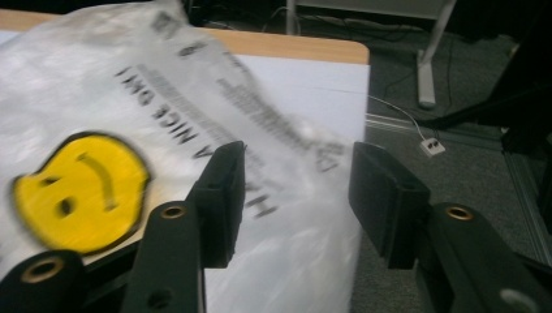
checking depth order, the point at 382,180 or the point at 248,56 nearer the camera? -> the point at 382,180
Estimate how far from the lens the point at 113,204 is. -> roughly 18.9 centimeters
depth of the point at 136,146 -> roughly 21.2 centimeters
Looking at this photo, what's the depth of the point at 301,168? -> roughly 21.0 centimeters
From the camera's point of view, is the point at 412,145 more than 200 centimeters away? (yes/no) -> no
Could you estimate how far the point at 518,132 is from the camera? -> roughly 106.0 centimeters
